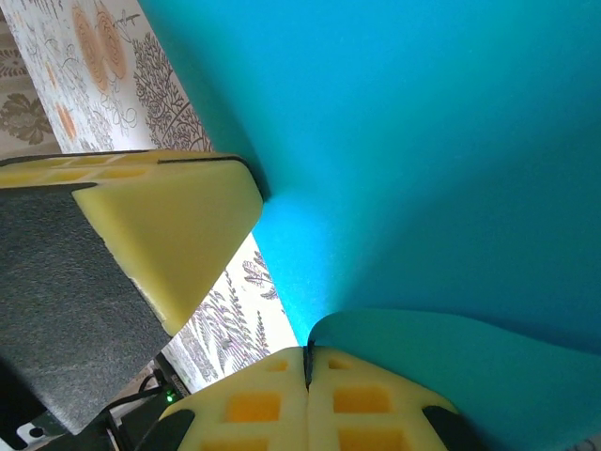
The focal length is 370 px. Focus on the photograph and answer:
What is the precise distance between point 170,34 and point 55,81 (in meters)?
0.271

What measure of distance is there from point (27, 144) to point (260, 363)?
1.915 feet

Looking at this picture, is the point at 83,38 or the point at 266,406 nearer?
the point at 266,406

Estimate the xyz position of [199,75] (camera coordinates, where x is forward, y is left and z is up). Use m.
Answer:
(0.102, 0.029, 0.042)

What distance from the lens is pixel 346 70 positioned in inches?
2.46

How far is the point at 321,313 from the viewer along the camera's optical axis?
0.328 feet

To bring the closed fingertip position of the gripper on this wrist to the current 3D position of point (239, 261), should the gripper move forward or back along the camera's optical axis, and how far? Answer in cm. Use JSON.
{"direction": "forward", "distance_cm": 3.9}

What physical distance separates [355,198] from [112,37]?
0.452 feet

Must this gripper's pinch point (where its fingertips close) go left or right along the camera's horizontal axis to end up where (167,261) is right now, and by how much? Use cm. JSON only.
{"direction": "left", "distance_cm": 2.7}

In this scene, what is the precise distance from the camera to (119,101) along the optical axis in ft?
0.580

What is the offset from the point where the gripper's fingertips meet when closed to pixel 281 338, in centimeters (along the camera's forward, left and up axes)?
(3.7, 0.9, -0.5)

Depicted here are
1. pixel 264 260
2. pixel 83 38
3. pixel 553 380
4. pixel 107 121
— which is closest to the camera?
pixel 553 380

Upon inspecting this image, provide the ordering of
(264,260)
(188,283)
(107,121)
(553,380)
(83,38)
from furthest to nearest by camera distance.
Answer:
(107,121) → (83,38) → (264,260) → (188,283) → (553,380)

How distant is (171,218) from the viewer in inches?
2.83

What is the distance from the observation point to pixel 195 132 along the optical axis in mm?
120

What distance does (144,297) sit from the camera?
0.233 feet

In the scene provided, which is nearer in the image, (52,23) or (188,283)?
(188,283)

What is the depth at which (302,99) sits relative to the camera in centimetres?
7.3

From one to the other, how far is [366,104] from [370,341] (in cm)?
4.9

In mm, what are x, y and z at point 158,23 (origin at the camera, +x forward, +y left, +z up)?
(108, 43, 60)

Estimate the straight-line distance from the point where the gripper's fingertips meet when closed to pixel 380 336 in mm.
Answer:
25

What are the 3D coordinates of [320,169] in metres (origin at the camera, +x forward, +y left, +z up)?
(0.078, -0.004, 0.012)

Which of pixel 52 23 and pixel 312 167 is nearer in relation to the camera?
pixel 312 167

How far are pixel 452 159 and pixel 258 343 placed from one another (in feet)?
0.391

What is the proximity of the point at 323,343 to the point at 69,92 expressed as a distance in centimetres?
29.2

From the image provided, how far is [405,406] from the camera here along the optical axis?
63mm

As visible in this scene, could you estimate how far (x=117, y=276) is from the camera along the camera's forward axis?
68 millimetres
